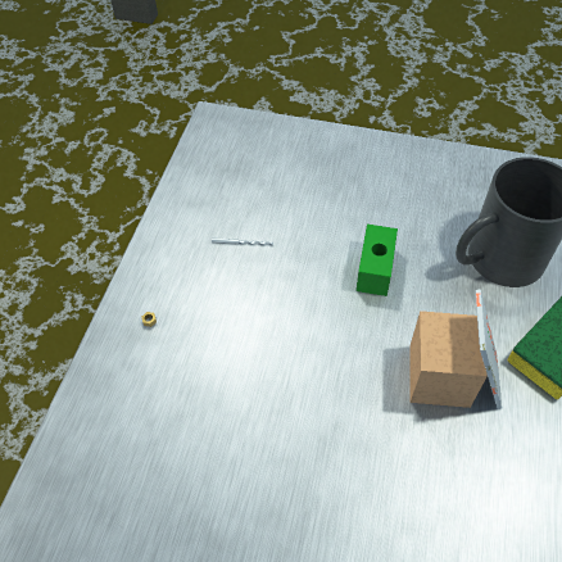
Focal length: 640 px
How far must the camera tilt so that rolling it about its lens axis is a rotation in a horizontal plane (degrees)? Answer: 34 degrees.
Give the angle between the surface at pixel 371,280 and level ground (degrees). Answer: 89 degrees.
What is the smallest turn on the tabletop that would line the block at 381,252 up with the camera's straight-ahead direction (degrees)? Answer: 14 degrees.
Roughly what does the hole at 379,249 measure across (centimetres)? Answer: 1.6 centimeters.
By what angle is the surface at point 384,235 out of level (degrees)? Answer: 0 degrees.
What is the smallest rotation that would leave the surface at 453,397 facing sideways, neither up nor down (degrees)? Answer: 0 degrees.
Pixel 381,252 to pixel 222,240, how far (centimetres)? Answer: 17.3 centimeters.
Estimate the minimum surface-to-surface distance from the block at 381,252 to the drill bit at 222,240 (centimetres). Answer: 9.7 centimeters.
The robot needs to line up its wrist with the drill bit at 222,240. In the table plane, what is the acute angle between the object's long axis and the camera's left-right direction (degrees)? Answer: 5 degrees.
